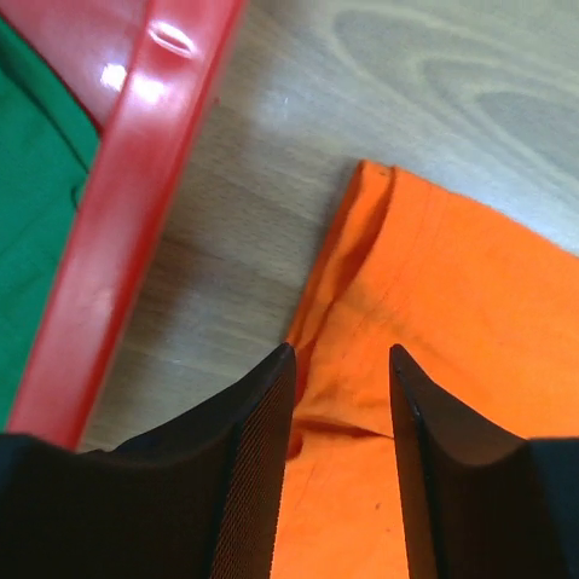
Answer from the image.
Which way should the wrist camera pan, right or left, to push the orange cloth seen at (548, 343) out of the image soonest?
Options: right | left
left
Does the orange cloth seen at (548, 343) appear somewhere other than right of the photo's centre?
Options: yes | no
no
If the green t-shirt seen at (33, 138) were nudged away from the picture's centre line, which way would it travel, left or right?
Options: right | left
left
